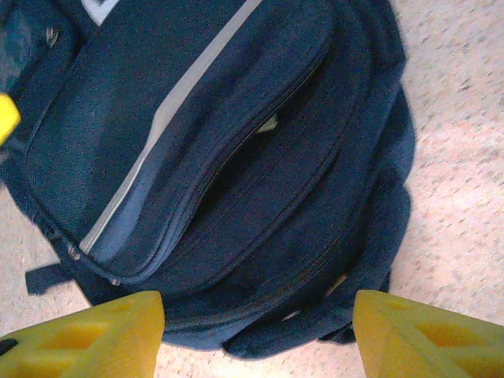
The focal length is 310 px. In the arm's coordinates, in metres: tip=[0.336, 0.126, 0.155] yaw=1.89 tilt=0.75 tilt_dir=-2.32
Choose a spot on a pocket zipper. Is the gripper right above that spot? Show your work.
Pocket zipper: at (271, 123)
Spot straight below the gripper: (329, 275)
Offset right in the picture ≈ -0.026 m
Offset up in the picture ≈ 0.094 m
Picture right, in the arm's axes = (cos(yaw), sin(yaw)) = (cos(1.89), sin(1.89)) = (-0.314, 0.949)
Picture up, in the arm's axes = (-sin(yaw), cos(yaw)) = (-0.949, -0.314)
Move = offset right × picture right + offset up × picture up = -0.026 × (-0.314, 0.949) + 0.094 × (-0.949, -0.314) = (-0.081, -0.054) m
Goal = tip + move = (0.336, 0.126) + (-0.081, -0.054) = (0.255, 0.072) m
Length of the move = √((-0.081)² + (-0.054)²) = 0.097 m
Lined up (within 0.02 m)? 0.097 ≥ 0.02, so no
